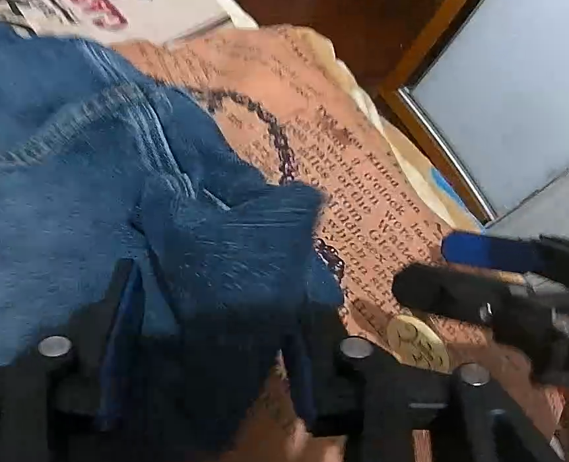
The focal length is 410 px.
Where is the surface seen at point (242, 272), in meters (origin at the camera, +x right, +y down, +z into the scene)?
(-0.013, 0.013, 0.125)

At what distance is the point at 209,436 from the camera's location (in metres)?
0.128

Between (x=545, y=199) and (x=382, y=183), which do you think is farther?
(x=545, y=199)

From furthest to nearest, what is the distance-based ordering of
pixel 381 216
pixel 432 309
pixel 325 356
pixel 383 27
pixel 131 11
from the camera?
pixel 383 27 > pixel 131 11 > pixel 381 216 > pixel 432 309 > pixel 325 356

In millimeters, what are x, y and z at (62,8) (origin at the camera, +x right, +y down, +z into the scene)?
(-209, -211, 302)

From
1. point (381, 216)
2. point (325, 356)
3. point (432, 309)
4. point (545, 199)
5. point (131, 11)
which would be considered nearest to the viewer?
point (325, 356)

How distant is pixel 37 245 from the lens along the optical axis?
0.410 ft

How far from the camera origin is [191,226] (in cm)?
13.4

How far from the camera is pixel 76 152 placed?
14.4 cm

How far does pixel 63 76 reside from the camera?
6.41 inches

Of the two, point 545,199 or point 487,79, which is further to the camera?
point 487,79

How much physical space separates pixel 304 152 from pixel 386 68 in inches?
54.25

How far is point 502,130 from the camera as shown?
102.7 centimetres

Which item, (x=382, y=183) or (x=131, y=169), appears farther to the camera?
(x=382, y=183)

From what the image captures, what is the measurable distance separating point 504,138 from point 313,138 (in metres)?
1.010

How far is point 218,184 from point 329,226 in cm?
9.7

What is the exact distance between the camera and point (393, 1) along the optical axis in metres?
1.684

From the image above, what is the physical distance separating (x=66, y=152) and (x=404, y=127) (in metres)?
1.221

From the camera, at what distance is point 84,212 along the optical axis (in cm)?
13.7

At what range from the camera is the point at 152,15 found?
36.1 cm

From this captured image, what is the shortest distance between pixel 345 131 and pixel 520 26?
37.25 inches

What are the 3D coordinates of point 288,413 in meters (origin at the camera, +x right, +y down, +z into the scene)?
(0.004, 0.076, 0.156)

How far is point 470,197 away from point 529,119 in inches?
11.81
